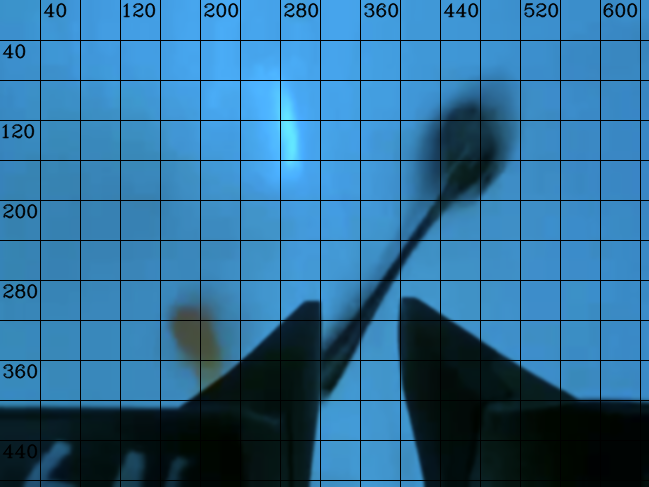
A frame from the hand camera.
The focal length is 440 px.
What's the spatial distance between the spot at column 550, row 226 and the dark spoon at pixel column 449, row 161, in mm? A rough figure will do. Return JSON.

{"value_mm": 77}

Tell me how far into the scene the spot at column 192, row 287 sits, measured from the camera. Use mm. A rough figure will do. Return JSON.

{"value_mm": 200}

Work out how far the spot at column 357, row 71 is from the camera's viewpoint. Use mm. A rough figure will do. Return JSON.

{"value_mm": 204}

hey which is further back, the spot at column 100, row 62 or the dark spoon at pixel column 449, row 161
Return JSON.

{"value": "dark spoon at pixel column 449, row 161"}

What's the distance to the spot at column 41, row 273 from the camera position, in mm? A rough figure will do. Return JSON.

{"value_mm": 180}

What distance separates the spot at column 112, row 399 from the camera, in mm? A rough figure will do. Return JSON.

{"value_mm": 198}

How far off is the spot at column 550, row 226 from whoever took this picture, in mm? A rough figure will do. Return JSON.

{"value_mm": 251}

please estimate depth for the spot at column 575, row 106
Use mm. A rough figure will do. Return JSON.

{"value_mm": 242}

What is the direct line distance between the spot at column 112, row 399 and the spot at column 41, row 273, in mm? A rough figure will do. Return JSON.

{"value_mm": 66}

